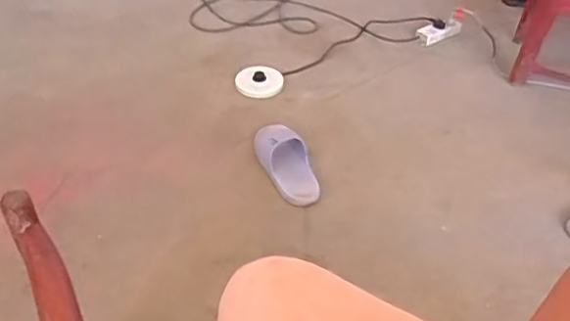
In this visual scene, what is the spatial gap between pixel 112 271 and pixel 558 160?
1.011 meters

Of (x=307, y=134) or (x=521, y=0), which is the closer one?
(x=307, y=134)

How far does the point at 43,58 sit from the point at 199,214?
0.597 m

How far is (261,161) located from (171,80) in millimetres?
353

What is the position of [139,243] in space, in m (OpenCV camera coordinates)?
(-0.283, 0.161, 1.114)

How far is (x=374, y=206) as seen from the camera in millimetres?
1200

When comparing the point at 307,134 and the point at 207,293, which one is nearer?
the point at 207,293

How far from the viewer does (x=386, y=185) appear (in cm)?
124.8

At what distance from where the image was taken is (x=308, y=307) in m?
0.485

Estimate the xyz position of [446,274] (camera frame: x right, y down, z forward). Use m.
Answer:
(0.304, 0.215, 1.078)

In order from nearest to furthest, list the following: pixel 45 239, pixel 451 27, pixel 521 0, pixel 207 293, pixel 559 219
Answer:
1. pixel 45 239
2. pixel 207 293
3. pixel 559 219
4. pixel 451 27
5. pixel 521 0

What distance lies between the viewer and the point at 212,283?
1.051 metres

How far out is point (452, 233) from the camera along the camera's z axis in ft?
3.748

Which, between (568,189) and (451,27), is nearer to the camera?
(568,189)

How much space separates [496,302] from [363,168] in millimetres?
400

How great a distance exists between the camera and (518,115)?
1422mm

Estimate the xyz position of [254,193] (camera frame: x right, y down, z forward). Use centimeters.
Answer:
(-6.6, 7.0, 121.7)

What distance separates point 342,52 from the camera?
5.175 ft

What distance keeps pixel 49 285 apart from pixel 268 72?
3.236ft

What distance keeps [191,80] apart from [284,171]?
409 mm

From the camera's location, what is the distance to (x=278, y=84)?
4.825 ft

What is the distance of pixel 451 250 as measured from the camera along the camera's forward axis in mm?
1121

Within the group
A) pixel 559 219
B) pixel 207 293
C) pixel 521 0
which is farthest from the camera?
pixel 521 0
